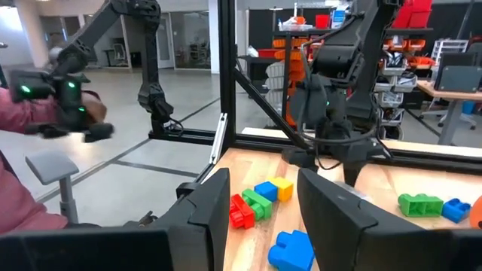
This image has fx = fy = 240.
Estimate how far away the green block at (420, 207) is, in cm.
43.6
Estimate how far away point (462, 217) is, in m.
0.43
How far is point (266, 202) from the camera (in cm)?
44.5
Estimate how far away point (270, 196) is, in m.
0.49
